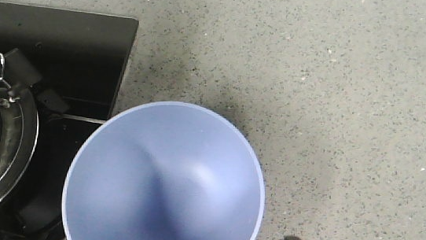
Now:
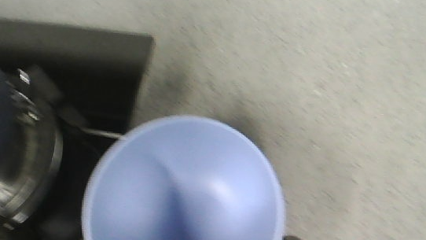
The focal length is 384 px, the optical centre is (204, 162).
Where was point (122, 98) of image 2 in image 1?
[104, 83]
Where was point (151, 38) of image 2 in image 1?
[136, 21]
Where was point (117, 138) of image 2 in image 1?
[100, 124]
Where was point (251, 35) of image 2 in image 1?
[237, 20]
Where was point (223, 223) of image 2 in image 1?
[206, 208]
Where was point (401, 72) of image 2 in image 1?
[385, 58]
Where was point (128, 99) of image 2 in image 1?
[111, 84]
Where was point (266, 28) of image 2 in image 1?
[251, 13]
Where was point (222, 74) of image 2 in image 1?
[206, 59]
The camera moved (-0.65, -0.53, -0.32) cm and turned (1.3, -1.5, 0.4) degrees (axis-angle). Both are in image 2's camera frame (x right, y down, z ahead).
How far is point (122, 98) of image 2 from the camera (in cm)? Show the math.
In image 1: (104, 83)
Lens distortion: small
Corrected for the turn = (104, 83) rotated by (-1.3, 1.5, -0.4) degrees = (115, 93)
Disparity in x = 115 - 122 = -7 px, too small to triangulate
Estimated depth ~ 40.6 cm
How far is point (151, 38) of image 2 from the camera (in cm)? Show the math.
In image 1: (136, 21)
Lens distortion: small
Corrected for the turn = (136, 21) rotated by (-1.3, 1.5, -0.4) degrees = (146, 32)
Disparity in y = 32 - 38 = -6 px, too small to triangulate
Estimated depth ~ 43.0 cm
